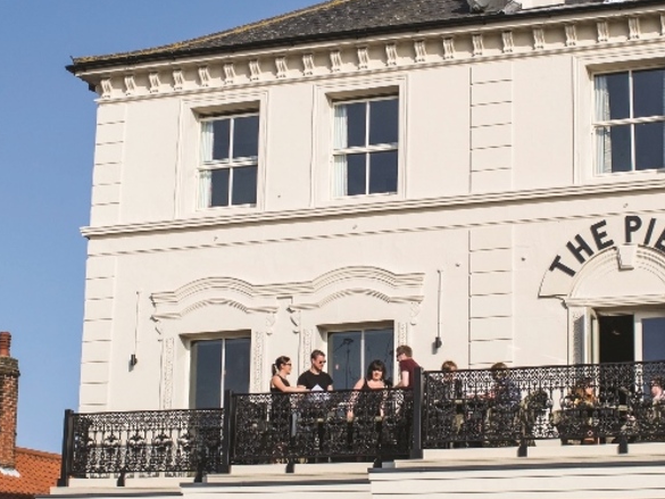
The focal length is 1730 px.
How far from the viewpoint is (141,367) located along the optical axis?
25.3m

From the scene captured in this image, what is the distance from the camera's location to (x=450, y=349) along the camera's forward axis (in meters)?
23.6

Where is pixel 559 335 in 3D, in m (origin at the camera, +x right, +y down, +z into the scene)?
(3.02, 1.15, 22.97)

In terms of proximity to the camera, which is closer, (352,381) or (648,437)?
(648,437)

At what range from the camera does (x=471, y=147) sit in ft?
79.5

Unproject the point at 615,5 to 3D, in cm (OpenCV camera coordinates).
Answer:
(388, -335, 2353)

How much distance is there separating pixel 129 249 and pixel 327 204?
322cm

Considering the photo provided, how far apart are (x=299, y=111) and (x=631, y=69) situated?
4946 mm

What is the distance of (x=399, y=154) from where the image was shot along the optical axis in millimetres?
24666

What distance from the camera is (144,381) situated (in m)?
25.3

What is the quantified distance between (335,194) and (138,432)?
4.39 metres

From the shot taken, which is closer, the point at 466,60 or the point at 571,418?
the point at 571,418

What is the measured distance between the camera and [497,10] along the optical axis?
24683 millimetres

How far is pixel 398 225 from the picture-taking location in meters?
24.3

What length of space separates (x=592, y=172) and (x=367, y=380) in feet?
14.1

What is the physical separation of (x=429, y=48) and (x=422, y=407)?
5.95 metres

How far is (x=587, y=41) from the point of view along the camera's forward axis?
2390cm

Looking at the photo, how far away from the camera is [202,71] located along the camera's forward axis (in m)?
26.1

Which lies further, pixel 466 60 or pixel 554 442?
pixel 466 60

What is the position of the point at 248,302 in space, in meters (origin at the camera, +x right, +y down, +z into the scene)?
(-1.20, 0.76, 24.90)

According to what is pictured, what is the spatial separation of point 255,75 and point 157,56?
61.9 inches
